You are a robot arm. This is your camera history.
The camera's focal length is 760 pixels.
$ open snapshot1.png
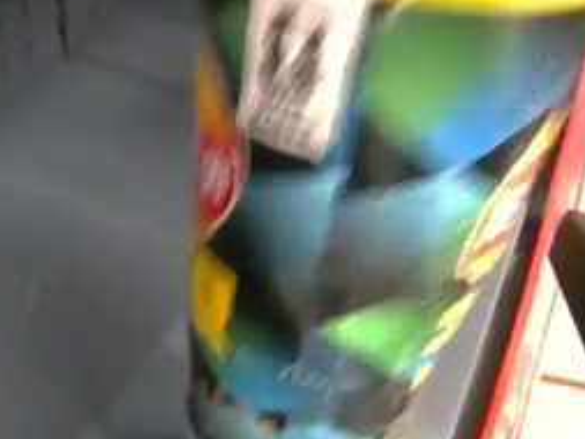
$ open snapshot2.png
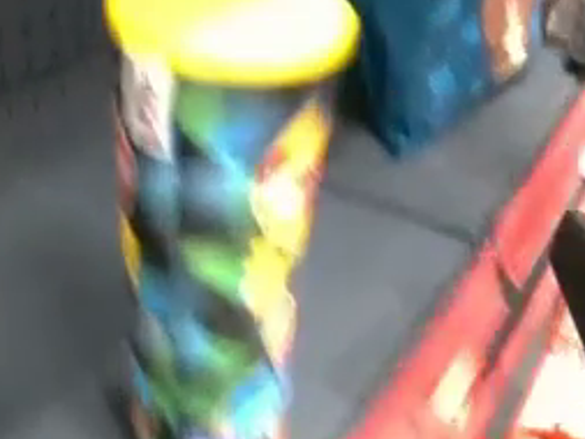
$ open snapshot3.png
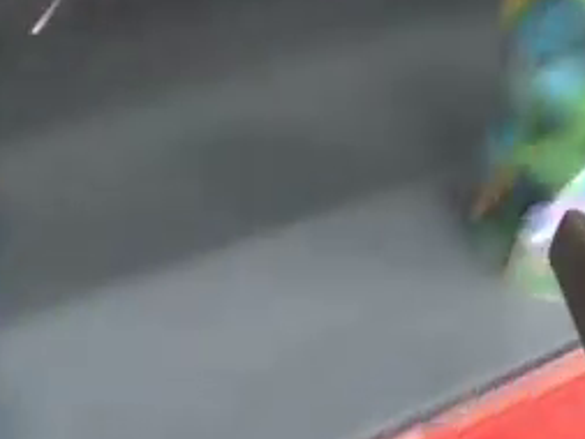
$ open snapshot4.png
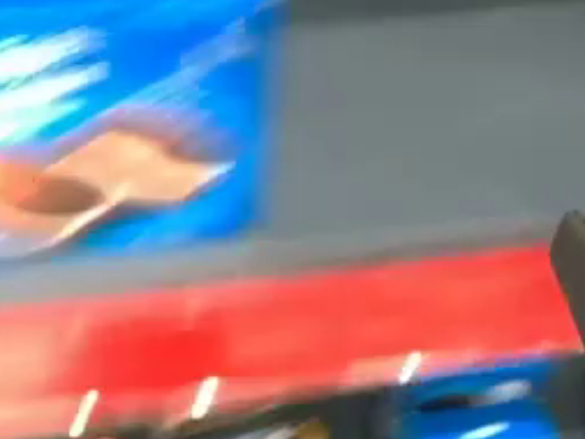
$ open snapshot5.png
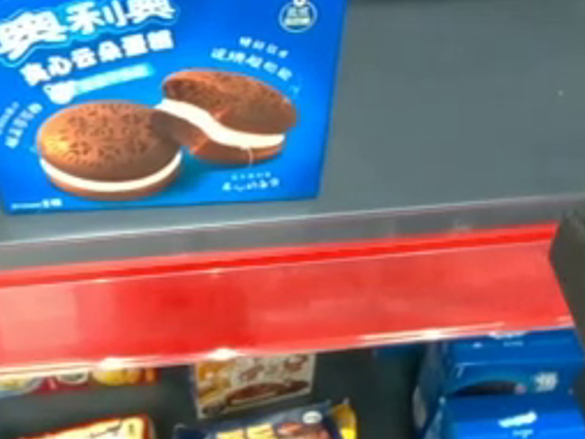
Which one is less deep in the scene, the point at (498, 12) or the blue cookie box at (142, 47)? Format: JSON {"value": "blue cookie box at (142, 47)"}
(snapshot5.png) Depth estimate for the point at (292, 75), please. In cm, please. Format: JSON {"value_cm": 23.7}
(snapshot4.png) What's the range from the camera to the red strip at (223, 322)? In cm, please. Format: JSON {"value_cm": 25.1}
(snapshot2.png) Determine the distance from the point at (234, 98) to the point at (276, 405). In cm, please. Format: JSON {"value_cm": 14.9}
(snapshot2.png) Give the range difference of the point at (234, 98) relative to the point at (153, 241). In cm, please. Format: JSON {"value_cm": -3.6}
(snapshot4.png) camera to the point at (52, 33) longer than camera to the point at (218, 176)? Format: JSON {"value": false}
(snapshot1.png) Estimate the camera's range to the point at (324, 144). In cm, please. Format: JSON {"value_cm": 11.5}
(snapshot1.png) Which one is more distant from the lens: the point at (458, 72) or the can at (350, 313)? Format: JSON {"value": "can at (350, 313)"}
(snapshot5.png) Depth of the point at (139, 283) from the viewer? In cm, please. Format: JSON {"value_cm": 25.4}
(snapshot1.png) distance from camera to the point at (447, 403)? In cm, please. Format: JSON {"value_cm": 30.6}
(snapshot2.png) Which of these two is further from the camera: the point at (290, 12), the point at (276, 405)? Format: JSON {"value": "point at (276, 405)"}
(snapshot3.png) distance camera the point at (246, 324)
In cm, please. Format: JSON {"value_cm": 31.9}
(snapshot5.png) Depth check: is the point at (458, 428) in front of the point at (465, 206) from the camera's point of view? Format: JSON {"value": false}
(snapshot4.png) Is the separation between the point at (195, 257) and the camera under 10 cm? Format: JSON {"value": false}
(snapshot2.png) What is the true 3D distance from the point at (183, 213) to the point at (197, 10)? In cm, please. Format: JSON {"value_cm": 5.8}
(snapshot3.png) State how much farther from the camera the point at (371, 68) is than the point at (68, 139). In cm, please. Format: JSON {"value_cm": 6.9}
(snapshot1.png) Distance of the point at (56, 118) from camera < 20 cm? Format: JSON {"value": false}
